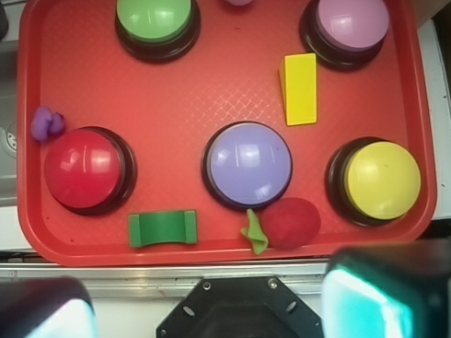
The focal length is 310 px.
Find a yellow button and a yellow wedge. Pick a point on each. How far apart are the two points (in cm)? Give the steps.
Yellow button: pixel (381, 180), depth ≈ 26.8 cm
Yellow wedge: pixel (300, 87), depth ≈ 29.2 cm
Difference across the image ≈ 11.3 cm
Depth difference = 29.2 - 26.8 = 2.4 cm
Total distance = √(difference across the image² + depth difference²) = √(11.3² + 2.4²) = 11.6 cm
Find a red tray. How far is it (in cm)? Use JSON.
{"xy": [210, 91], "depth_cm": 30.8}
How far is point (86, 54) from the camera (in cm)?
31.1
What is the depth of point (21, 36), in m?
0.301
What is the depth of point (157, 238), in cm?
28.8
